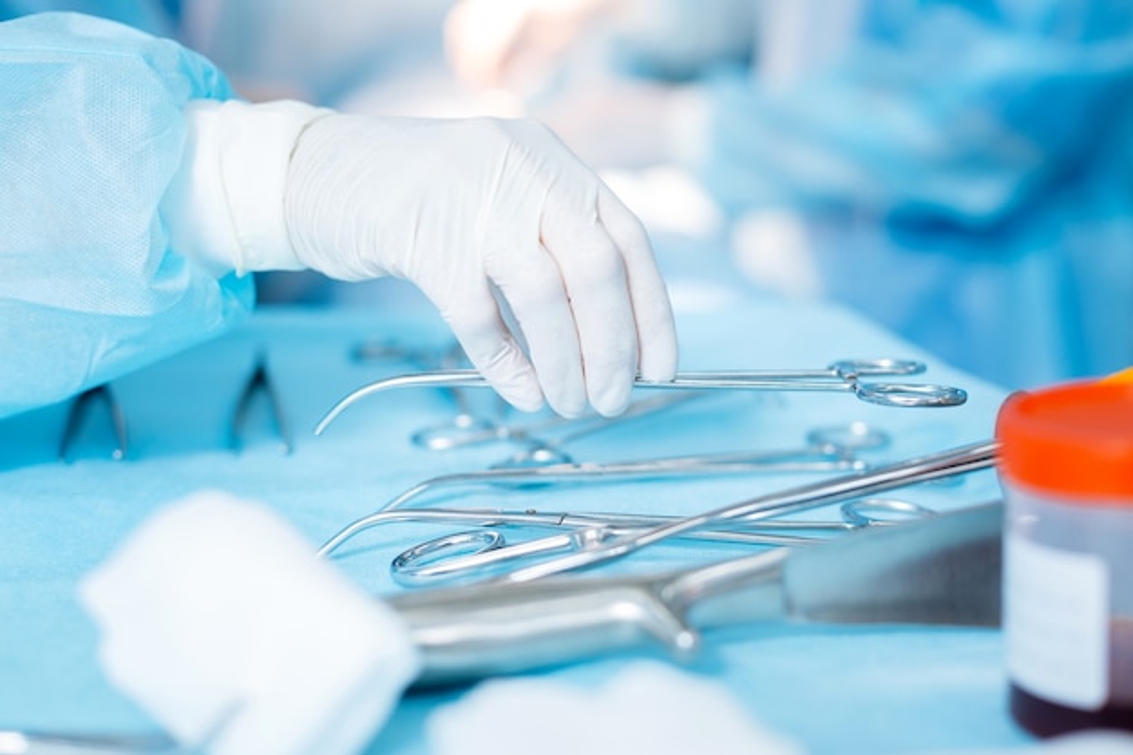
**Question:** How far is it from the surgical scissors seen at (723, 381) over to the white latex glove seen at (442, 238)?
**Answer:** about 10.6 centimeters

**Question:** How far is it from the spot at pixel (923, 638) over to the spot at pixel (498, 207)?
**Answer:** about 20.6 centimeters

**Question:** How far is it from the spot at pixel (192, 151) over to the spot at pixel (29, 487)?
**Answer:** about 13.2 centimeters

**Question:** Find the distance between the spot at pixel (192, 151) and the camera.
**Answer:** about 68.7 centimeters

